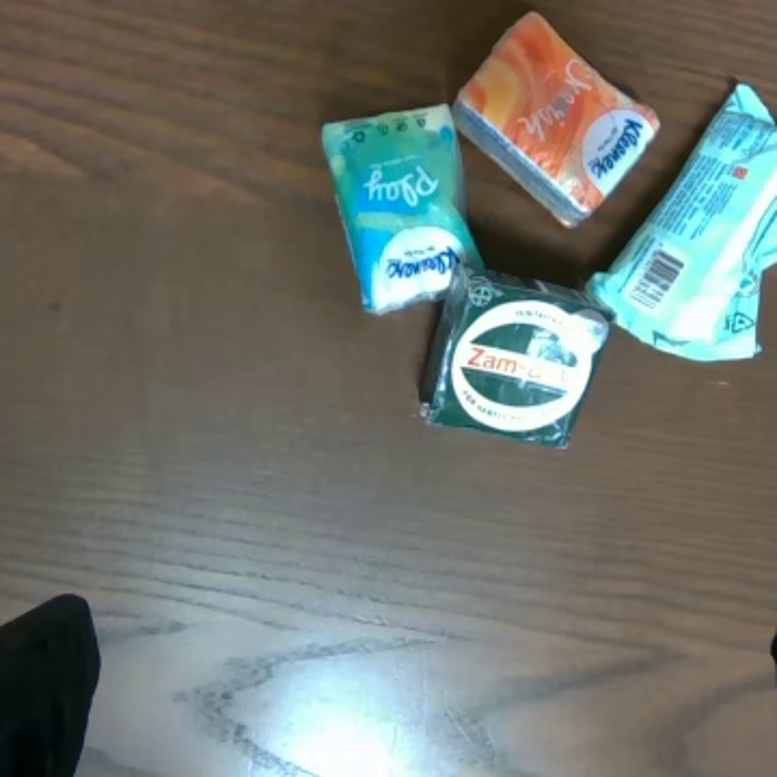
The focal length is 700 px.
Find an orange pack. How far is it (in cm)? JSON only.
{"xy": [564, 130], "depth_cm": 28.3}
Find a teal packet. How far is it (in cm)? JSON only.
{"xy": [765, 193], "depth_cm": 28.9}
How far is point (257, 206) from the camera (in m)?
0.300
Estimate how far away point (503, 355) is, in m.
0.274
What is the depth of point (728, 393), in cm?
32.8
